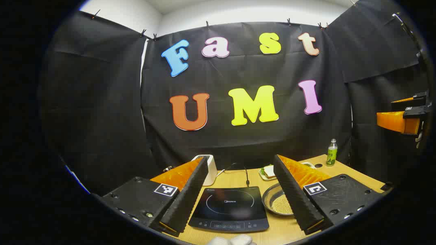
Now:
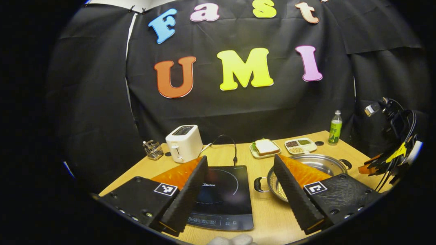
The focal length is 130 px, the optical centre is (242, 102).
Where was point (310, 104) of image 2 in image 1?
[311, 134]
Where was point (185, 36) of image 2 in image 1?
[198, 72]
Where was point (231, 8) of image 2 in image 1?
[239, 43]
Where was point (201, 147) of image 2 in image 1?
[216, 172]
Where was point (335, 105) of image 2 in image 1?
[334, 132]
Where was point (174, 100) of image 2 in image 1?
[189, 133]
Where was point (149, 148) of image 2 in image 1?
hidden
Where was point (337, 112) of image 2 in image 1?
[333, 140]
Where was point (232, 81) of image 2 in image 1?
[242, 117]
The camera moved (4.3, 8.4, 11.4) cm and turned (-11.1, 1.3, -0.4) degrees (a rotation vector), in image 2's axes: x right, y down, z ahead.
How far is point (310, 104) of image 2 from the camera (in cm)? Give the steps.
Same point in image 1: (311, 134)
Lens distortion: too large to triangulate
Depth by eye: about 80.6 cm
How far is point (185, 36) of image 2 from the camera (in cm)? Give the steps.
Same point in image 1: (198, 72)
Lens distortion: too large to triangulate
Depth by eye: about 72.3 cm
